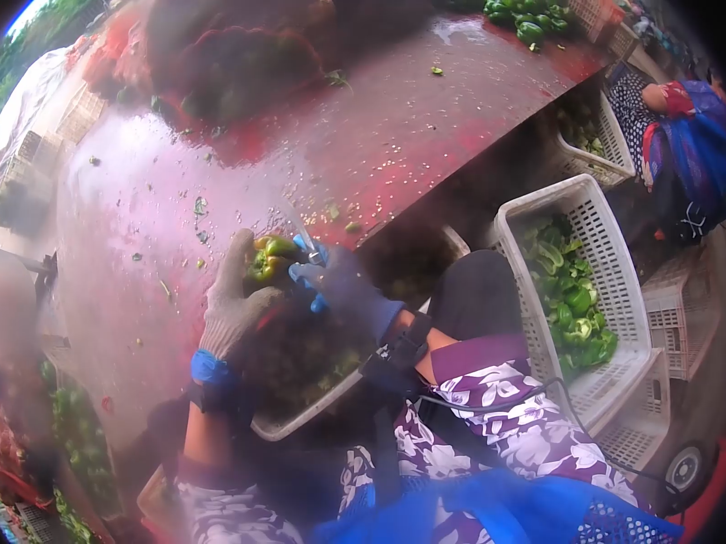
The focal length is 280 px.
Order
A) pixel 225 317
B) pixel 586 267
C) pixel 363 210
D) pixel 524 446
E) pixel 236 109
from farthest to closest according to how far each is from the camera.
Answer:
pixel 586 267 → pixel 236 109 → pixel 363 210 → pixel 225 317 → pixel 524 446

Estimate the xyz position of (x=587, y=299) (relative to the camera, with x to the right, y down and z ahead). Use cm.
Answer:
(58.8, 6.1, 55.3)

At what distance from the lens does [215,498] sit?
209mm

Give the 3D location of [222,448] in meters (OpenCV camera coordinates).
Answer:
(-0.163, 0.206, 0.249)

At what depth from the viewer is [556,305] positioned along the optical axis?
0.56 m

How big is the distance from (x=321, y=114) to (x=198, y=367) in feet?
1.57

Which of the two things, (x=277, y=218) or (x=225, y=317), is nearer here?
(x=225, y=317)

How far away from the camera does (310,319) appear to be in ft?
1.72

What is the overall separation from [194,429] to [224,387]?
2.72 inches

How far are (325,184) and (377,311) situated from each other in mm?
253

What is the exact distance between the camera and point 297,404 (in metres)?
0.54

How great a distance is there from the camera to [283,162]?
457 mm

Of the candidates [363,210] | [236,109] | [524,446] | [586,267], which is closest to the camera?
[524,446]

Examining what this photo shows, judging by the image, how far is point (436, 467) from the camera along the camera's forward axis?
0.31 meters

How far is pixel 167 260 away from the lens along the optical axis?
16.99 inches

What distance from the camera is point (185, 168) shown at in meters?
0.48

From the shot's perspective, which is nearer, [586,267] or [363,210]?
[363,210]

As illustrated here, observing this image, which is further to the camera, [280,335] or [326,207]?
[280,335]

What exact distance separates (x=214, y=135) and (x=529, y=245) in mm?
747

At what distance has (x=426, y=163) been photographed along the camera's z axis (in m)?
0.43

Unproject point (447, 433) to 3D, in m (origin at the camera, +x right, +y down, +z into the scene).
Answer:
(0.114, 0.211, 0.313)

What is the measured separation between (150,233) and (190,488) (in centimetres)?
48.2

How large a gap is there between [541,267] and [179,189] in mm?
825
